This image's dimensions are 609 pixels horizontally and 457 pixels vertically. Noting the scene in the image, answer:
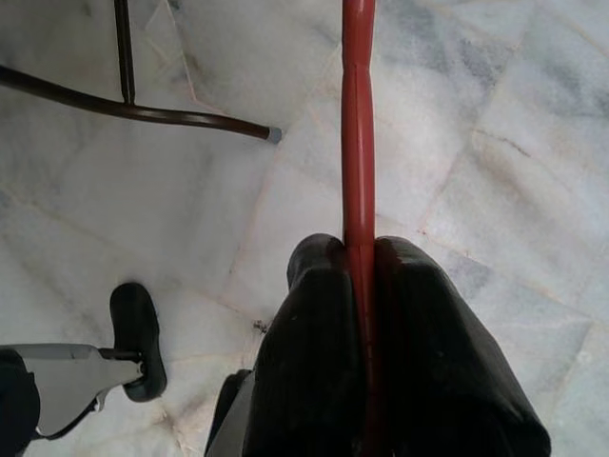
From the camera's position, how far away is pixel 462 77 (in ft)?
2.07

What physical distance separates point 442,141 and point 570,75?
0.801 feet

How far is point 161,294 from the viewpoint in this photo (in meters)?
0.62

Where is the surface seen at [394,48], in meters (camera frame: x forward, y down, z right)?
(0.626, -0.286, 0.145)

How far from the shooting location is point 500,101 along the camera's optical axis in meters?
0.63

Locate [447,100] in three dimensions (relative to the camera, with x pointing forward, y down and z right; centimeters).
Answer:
(62.9, -20.1, 23.3)

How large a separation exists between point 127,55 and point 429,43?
488mm

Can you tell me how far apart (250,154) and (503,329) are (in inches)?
20.13

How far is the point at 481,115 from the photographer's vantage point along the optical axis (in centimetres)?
63.1

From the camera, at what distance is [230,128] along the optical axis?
1.774 feet

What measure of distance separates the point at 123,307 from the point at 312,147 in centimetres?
39.2

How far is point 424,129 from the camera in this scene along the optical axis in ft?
2.06

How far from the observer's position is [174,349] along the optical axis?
622mm

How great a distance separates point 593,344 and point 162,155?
785mm

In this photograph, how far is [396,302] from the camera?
0.07 metres

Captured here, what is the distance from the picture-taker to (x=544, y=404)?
626mm

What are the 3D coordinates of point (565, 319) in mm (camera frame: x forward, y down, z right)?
(644, 161, 438)

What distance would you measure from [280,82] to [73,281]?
46.8cm
